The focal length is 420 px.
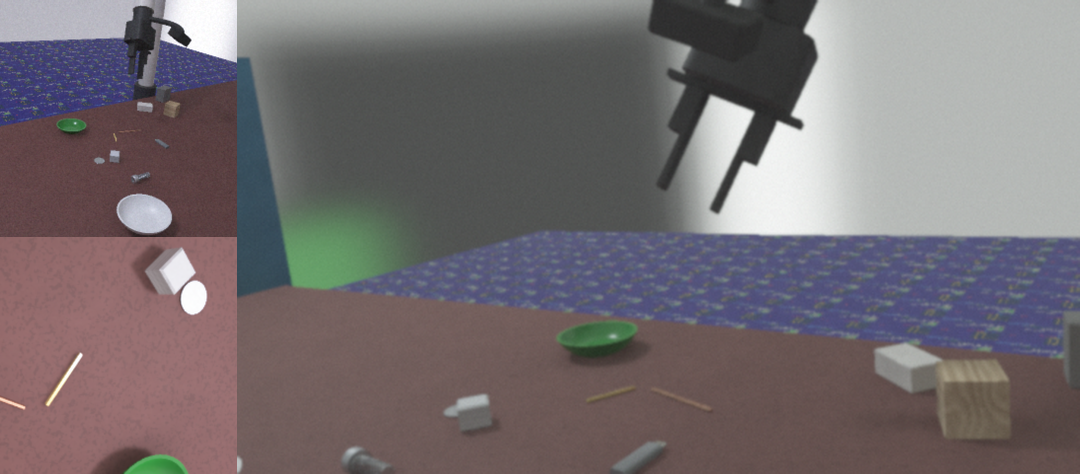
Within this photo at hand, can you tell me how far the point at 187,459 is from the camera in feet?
1.230

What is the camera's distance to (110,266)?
307 mm

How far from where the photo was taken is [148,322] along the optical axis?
332 mm

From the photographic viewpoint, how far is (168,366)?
349mm

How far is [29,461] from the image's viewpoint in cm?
29.1
